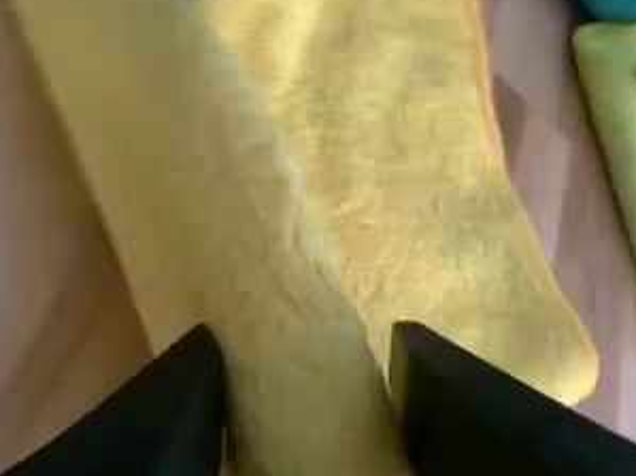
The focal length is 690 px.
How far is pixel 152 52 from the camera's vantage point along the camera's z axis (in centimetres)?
12.1

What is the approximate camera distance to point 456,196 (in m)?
0.197

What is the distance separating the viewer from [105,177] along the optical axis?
0.403 ft

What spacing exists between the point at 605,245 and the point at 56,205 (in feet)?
0.639

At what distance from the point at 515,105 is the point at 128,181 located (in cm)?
15.8

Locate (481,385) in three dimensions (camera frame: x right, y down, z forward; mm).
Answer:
(19, 17, 83)

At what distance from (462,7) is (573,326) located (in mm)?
101

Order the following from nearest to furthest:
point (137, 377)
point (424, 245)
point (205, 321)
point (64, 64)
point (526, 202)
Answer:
point (137, 377), point (205, 321), point (64, 64), point (424, 245), point (526, 202)

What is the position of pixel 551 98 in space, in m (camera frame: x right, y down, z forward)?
(0.082, -0.049, 0.253)

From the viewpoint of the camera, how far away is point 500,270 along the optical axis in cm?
19.9

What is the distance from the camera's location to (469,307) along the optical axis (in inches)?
7.46

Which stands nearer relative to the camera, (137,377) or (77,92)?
(137,377)

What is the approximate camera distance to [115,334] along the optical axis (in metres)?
0.133

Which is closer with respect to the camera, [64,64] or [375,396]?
[375,396]

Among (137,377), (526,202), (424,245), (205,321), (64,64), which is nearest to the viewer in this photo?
(137,377)

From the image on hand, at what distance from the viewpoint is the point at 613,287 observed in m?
0.251

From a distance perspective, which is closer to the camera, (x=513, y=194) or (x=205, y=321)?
(x=205, y=321)

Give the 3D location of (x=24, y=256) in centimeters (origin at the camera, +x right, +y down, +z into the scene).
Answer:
(-5.5, 0.3, 12.5)

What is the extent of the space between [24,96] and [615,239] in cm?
21.1

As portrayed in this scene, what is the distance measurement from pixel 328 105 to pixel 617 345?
13.8 cm

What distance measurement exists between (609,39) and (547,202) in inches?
3.03

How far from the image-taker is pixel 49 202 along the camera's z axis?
0.427 feet

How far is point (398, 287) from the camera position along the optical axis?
178mm
